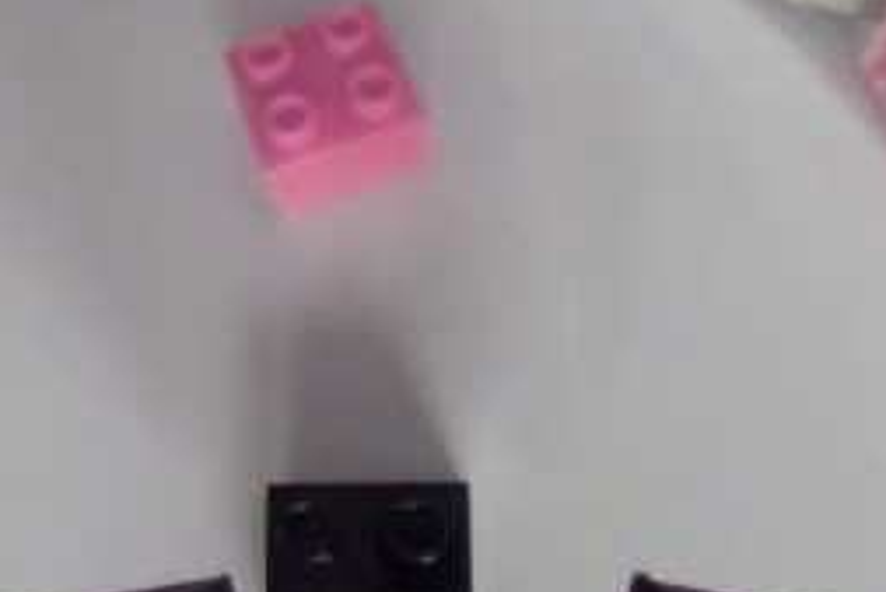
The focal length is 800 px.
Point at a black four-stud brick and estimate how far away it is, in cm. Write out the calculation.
Location: (372, 579)
Endpoints: (267, 584), (467, 584)
Size in pixels = 467 − 267 = 200 px
Real size ≈ 3.0 cm
Depth = focal length × real size / size in pixels = 800 × 3.0 / 200 = 12.0 cm
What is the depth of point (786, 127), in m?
0.16
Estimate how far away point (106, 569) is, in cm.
13.4
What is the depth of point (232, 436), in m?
0.14
